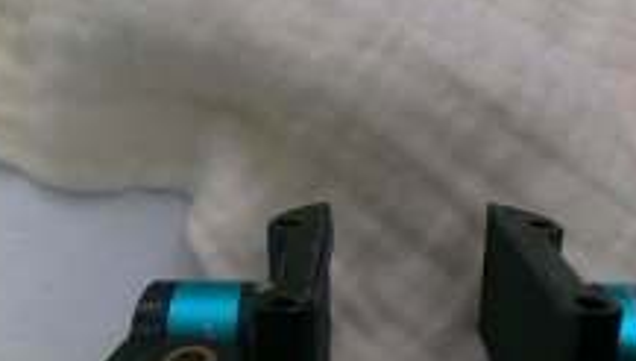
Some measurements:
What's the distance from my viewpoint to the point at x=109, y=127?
~0.110 m
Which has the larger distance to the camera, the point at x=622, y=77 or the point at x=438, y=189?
the point at x=622, y=77
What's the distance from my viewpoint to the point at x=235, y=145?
~0.107 m
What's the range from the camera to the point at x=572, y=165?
~0.100 m
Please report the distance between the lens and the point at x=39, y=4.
~0.113 m
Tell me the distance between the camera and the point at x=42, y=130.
~0.112 m
